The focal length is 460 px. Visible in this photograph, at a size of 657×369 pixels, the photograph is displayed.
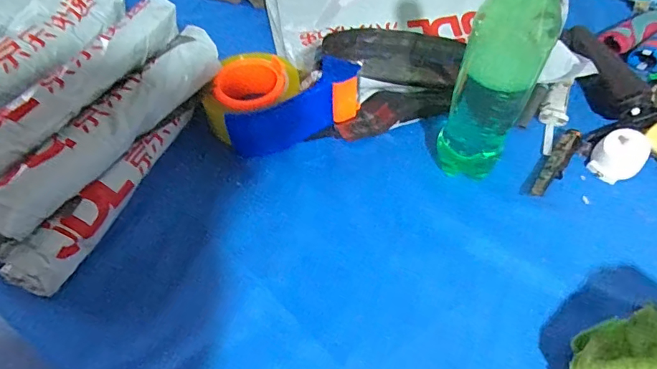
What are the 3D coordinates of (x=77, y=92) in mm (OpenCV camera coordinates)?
(-220, -81, 399)

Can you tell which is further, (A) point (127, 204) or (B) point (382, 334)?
(A) point (127, 204)

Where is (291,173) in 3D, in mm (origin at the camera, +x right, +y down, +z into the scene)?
(-39, -12, 475)

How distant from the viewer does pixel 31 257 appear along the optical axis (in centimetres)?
37.2

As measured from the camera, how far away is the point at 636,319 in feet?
1.08

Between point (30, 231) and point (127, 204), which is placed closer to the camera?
point (30, 231)

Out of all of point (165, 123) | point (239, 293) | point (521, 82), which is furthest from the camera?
point (165, 123)

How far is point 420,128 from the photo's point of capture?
500 mm

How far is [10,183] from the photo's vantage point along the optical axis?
0.36 metres

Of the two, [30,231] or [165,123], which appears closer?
[30,231]

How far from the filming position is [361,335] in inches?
14.94

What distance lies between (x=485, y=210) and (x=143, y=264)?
1.070 feet

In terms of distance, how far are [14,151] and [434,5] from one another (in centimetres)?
50.0

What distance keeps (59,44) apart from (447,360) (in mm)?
449

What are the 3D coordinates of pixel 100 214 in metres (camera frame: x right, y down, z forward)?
(-0.205, 0.027, 0.408)

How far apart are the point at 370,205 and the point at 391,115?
11.4 cm

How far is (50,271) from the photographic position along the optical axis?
37.6 centimetres

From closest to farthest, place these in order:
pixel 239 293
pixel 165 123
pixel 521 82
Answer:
pixel 521 82 → pixel 239 293 → pixel 165 123

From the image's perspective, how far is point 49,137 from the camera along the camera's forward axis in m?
0.39

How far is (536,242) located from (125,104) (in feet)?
1.29

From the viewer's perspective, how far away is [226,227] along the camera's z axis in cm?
43.2

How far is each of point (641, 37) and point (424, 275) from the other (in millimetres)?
430

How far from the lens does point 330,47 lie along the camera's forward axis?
0.47 metres
